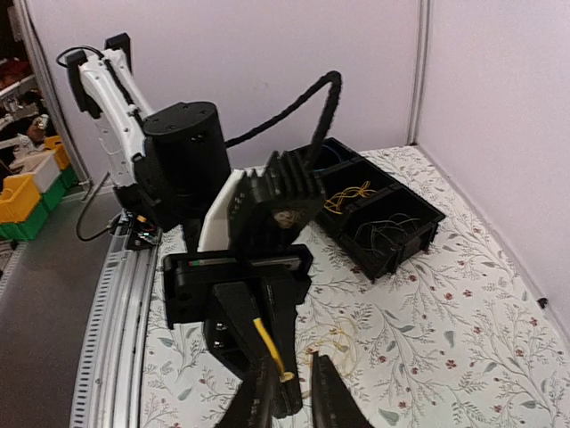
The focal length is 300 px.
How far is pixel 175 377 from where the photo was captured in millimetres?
396

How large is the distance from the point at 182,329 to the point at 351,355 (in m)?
0.28

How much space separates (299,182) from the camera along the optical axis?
126mm

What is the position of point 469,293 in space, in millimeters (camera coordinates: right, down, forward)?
(326, 145, 459)

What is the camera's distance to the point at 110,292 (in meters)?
0.52

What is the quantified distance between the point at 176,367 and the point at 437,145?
819mm

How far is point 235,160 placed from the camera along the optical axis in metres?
0.86

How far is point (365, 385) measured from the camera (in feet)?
1.22

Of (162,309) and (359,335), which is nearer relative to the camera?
(359,335)

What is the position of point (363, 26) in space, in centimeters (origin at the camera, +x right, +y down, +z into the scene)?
(19.9, -47.5, 66.3)

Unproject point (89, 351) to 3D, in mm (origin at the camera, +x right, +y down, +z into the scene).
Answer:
(-349, 248, 421)

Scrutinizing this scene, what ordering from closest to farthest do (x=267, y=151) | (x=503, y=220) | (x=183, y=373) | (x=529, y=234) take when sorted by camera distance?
(x=183, y=373) < (x=529, y=234) < (x=503, y=220) < (x=267, y=151)

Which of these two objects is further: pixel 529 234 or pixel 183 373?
pixel 529 234

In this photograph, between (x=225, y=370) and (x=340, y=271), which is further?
(x=340, y=271)

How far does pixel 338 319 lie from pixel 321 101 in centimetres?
56.8

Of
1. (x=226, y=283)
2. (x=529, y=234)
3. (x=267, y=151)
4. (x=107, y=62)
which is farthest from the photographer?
(x=267, y=151)

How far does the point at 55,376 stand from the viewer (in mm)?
377

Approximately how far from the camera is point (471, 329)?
40.8 centimetres

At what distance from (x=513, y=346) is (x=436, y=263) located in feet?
0.71

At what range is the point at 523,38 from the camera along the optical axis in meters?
0.38

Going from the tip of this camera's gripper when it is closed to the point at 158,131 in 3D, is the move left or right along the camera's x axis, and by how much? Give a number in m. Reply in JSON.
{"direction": "left", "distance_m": 0.088}

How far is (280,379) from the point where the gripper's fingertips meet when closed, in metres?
0.06

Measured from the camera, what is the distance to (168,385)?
38.6cm

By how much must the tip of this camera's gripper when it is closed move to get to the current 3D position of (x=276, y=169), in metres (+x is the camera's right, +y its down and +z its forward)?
(-0.005, -0.070, 0.032)

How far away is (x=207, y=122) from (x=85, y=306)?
1.720 ft

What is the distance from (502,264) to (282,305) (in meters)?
0.54

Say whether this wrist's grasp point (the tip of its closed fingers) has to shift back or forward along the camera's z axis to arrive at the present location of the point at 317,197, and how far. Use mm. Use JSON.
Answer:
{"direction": "forward", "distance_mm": 41}
